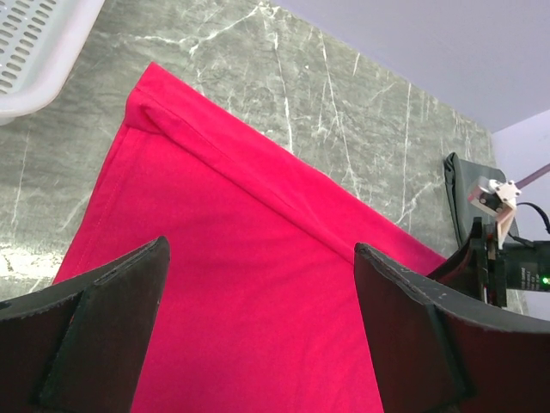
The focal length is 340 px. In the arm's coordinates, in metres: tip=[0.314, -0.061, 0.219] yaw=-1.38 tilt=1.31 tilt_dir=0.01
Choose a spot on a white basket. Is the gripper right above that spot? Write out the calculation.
White basket: at (45, 33)
Going straight down, the gripper lands at: (146, 293)
Offset right in the image ≈ -0.132 m
Offset up in the image ≈ 0.228 m
Image right, in the arm's axes = (cos(yaw), sin(yaw)) = (cos(-1.38), sin(-1.38)) = (0.190, -0.982)
Image up, in the arm's axes = (-sin(yaw), cos(yaw)) = (0.982, 0.190)
Move = offset right * image right + offset up * image up = -0.132 * (0.190, -0.982) + 0.228 * (0.982, 0.190) = (0.199, 0.173) m
Target = tip + move = (0.314, -0.061) + (0.199, 0.173) = (0.513, 0.112) m
Length of the move = sqrt(0.199^2 + 0.173^2) = 0.264 m
Lined up (within 0.02 m)? 0.264 >= 0.02, so no
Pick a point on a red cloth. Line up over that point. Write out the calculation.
Red cloth: at (259, 331)
Going straight down, the gripper lands at: (146, 293)
Offset right in the image ≈ 0.122 m
Offset up in the image ≈ -0.030 m
Image right, in the arm's axes = (cos(yaw), sin(yaw)) = (cos(-1.38), sin(-1.38)) = (0.190, -0.982)
Image up, in the arm's axes = (-sin(yaw), cos(yaw)) = (0.982, 0.190)
Move = offset right * image right + offset up * image up = 0.122 * (0.190, -0.982) + (-0.030) * (0.982, 0.190) = (-0.006, -0.126) m
Target = tip + move = (0.314, -0.061) + (-0.006, -0.126) = (0.308, -0.187) m
Length of the move = sqrt((-0.006)^2 + (-0.126)^2) = 0.126 m
Already lined up (within 0.02 m)? 0.126 >= 0.02, so no
